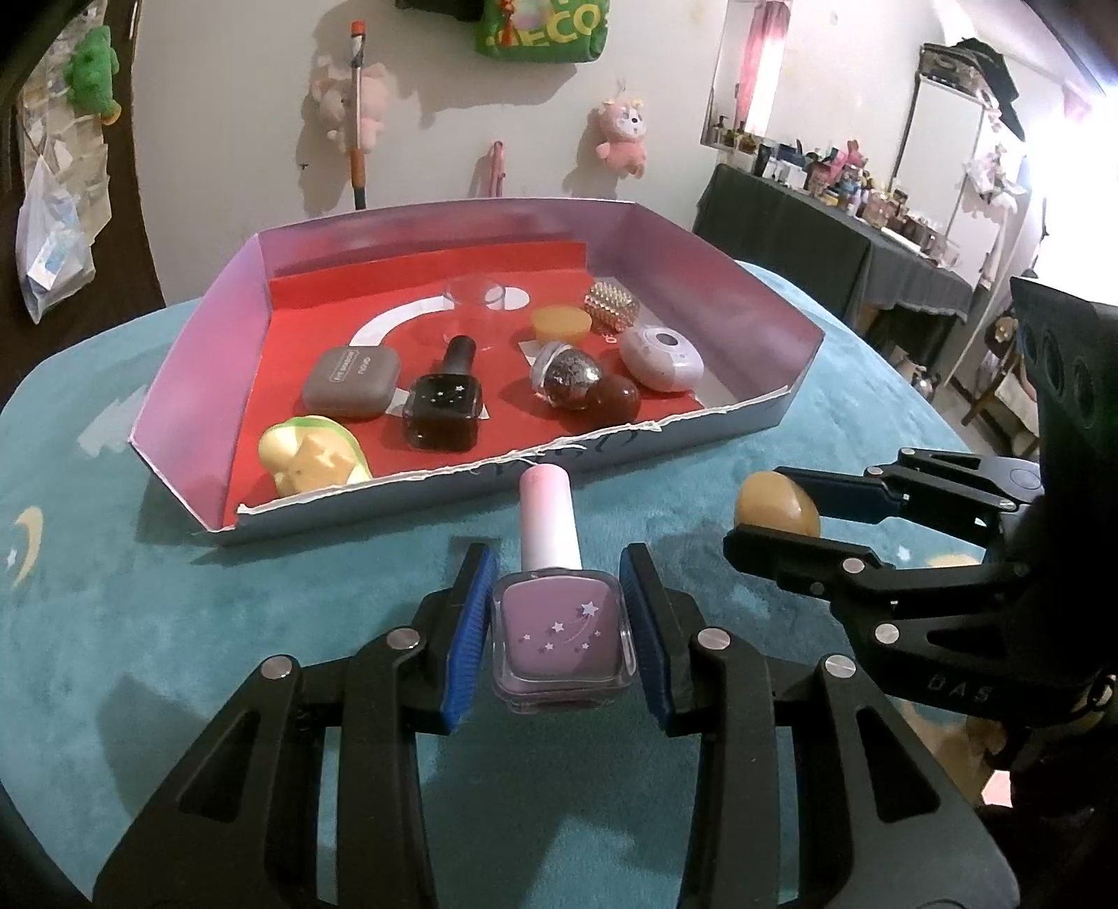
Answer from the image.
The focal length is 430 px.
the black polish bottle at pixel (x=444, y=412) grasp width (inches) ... 1.3
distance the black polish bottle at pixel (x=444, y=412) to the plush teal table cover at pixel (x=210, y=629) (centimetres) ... 14.0
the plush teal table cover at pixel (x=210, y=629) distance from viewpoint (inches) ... 4.6
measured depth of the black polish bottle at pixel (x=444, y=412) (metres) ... 0.184
